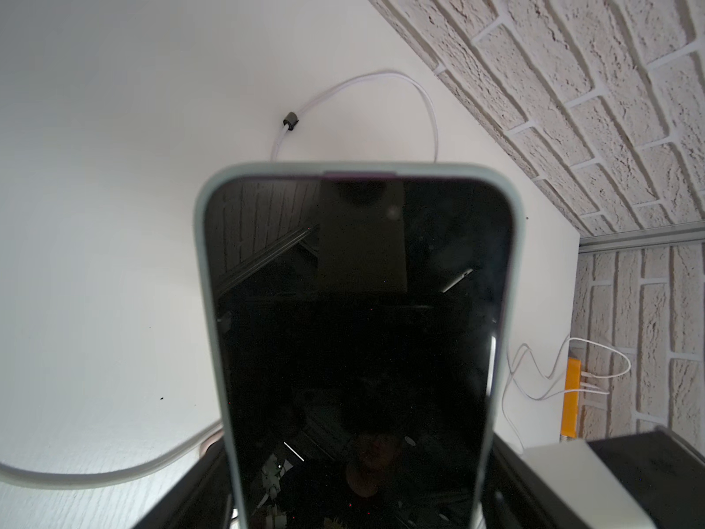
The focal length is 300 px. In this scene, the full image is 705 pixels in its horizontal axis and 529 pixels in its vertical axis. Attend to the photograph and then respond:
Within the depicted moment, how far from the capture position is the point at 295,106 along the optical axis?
331 millimetres

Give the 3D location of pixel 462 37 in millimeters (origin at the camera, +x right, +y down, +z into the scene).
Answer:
(151, -289, 404)

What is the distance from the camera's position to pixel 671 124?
0.413m

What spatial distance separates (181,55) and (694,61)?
0.566 m

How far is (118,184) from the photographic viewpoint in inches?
9.64

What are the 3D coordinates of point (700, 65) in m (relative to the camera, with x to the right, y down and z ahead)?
(0.415, -0.222, 0.345)

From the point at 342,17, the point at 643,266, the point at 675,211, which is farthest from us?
the point at 643,266

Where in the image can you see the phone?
(357, 320)

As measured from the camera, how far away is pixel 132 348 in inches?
9.53

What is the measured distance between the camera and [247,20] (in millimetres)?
310

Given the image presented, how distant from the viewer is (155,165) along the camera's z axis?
0.259 metres

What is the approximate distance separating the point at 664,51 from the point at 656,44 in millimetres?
15

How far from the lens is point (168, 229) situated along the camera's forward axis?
10.24 inches

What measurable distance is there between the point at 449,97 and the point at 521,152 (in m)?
0.181

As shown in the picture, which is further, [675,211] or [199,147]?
[675,211]

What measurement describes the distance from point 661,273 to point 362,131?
2.246 ft

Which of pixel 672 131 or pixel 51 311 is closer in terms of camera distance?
pixel 51 311

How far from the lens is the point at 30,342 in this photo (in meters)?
0.213
